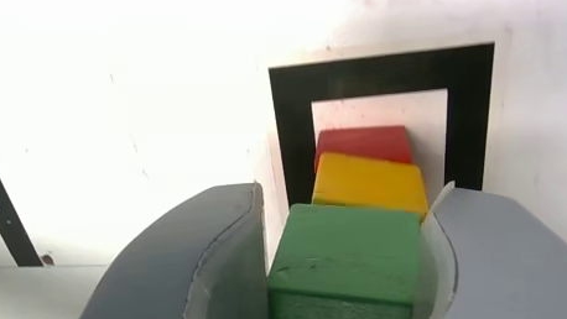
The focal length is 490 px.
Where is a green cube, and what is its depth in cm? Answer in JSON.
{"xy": [344, 268], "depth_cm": 12.5}
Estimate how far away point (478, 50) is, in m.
0.203
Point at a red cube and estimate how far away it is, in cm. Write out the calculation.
Pixel: (385, 142)
Opposite edges: (316, 150), (408, 143)
Size in pixels = √((408 − 316)² + (150 − 143)²) = 92 px
Physical size ≈ 4.1 cm
Distance = focal length × physical size ÷ size in pixels = 490 × 4.1 ÷ 92 = 21.8 cm
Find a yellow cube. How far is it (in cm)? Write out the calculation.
Pixel: (347, 179)
Opposite edges: (316, 177), (423, 190)
Size in pixels = √((423 − 316)² + (190 − 177)²) = 108 px
Physical size ≈ 4.0 cm
Distance = focal length × physical size ÷ size in pixels = 490 × 4.0 ÷ 108 = 18.1 cm
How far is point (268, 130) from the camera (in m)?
0.239
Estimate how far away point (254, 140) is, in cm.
24.3
